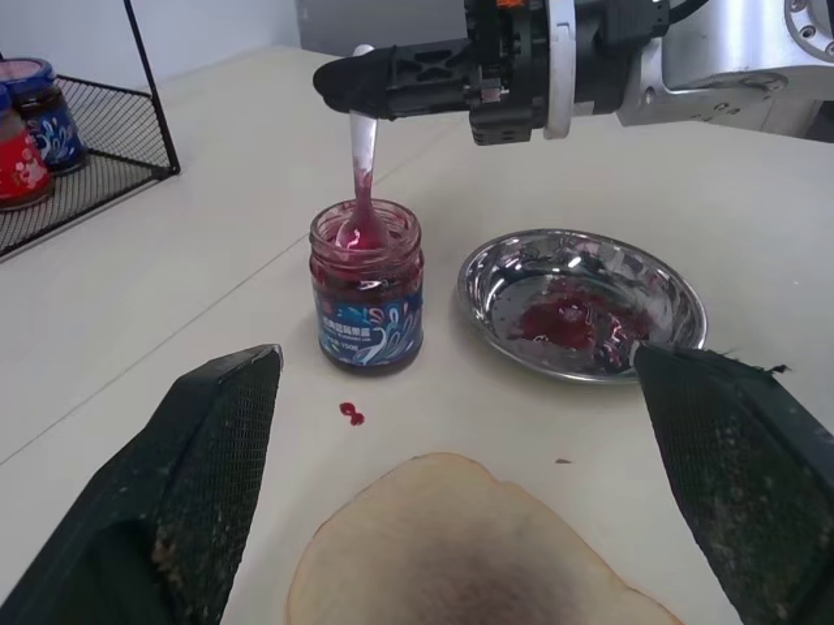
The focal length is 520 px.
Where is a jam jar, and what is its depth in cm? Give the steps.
Position in the image: (366, 289)
Edges: (313, 286), (421, 286)
Size in the image = 421 - 313 = 108 px
True size: about 5.1 cm
Depth = focal length * true size / size in the image = 520 * 5.1 / 108 = 24.6 cm
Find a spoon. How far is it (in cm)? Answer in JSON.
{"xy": [362, 231], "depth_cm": 24.2}
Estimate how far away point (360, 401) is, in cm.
26.3
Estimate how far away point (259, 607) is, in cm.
19.0
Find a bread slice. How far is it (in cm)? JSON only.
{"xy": [441, 543], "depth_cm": 19.4}
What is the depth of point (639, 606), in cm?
17.8
